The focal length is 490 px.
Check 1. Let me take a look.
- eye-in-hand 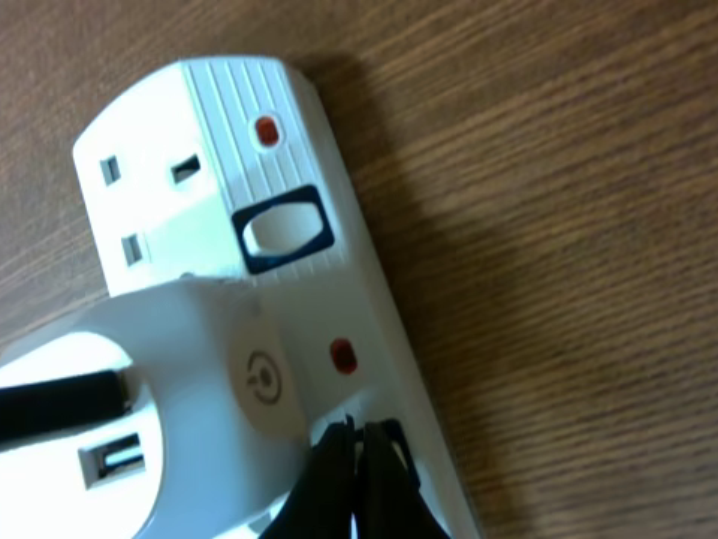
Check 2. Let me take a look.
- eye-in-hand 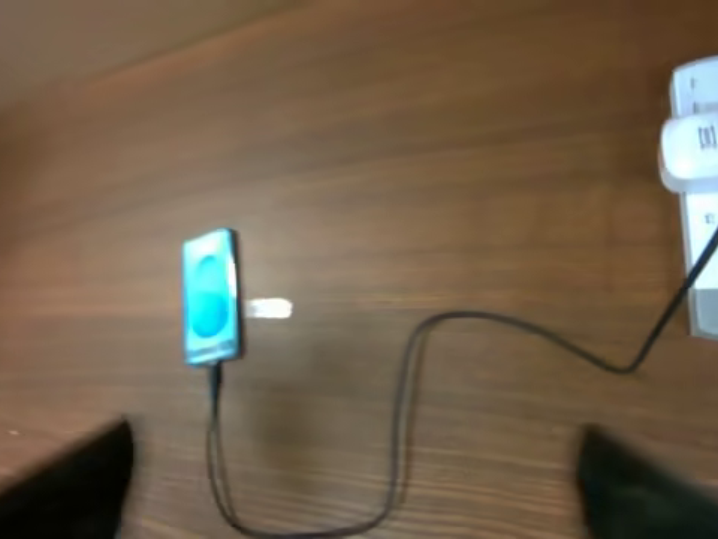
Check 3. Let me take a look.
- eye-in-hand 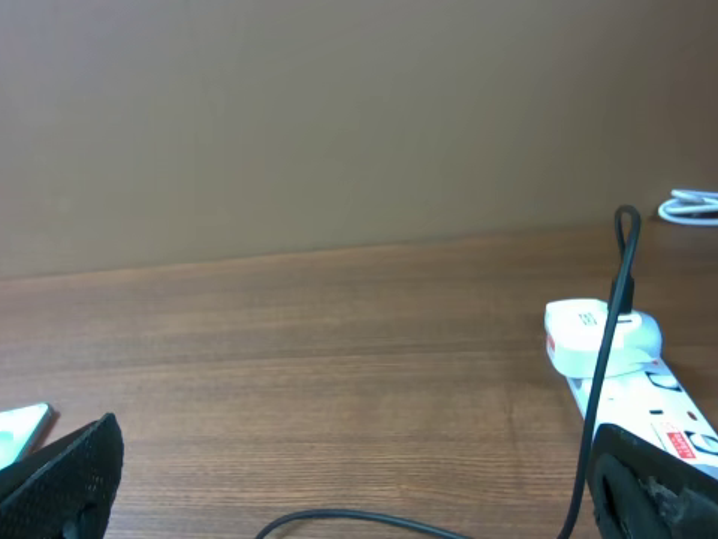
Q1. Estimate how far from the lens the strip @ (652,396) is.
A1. Around 12 inches

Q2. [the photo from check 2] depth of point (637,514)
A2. Around 3 inches

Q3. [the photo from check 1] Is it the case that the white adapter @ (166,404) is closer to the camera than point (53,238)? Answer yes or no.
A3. Yes

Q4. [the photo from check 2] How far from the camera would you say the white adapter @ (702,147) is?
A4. Around 13 inches

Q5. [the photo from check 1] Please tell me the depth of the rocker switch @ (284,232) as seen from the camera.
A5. Around 4 inches

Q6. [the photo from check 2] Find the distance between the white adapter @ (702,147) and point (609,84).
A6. Around 5 inches

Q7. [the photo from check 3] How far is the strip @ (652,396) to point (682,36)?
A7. Around 16 inches

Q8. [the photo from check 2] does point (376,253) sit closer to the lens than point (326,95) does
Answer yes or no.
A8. Yes

